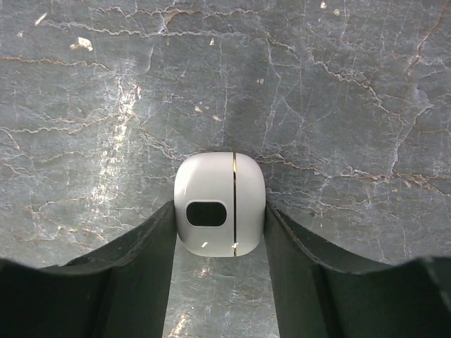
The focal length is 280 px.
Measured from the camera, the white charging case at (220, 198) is 130 millimetres away.
